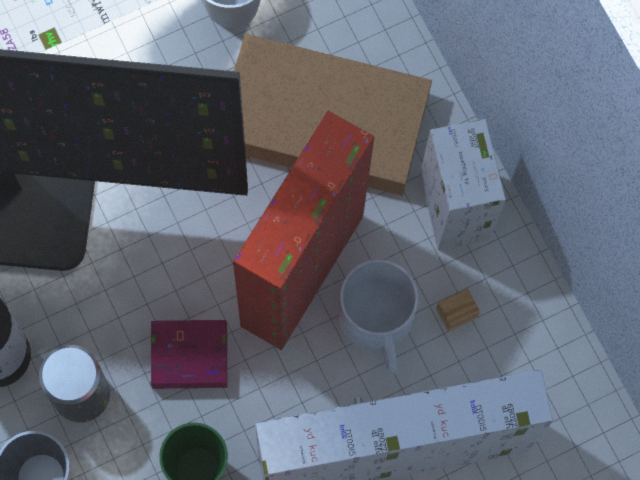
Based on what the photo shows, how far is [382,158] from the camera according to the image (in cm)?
208.6

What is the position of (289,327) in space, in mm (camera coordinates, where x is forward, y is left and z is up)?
(2023, 35, -99)

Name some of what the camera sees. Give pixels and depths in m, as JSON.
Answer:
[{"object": "box", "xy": [189, 354], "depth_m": 2.038}]

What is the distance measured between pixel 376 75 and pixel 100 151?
1.251 ft

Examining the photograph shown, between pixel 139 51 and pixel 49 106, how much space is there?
1.331 ft

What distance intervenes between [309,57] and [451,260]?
293 mm

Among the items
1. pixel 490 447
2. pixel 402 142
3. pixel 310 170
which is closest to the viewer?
pixel 310 170

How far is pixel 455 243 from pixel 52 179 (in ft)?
1.579

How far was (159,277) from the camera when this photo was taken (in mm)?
2092

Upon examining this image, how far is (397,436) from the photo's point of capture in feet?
6.033

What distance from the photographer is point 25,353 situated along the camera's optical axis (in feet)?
6.641

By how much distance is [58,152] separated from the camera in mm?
1919

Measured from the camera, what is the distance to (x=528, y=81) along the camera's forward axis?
188.4cm

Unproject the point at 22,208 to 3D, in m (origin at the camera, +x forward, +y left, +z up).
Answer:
(2.102, 0.350, 0.037)

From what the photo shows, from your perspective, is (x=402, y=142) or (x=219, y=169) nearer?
(x=219, y=169)

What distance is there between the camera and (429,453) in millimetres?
1900

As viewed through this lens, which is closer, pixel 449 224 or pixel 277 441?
pixel 277 441

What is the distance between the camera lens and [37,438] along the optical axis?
1977 mm
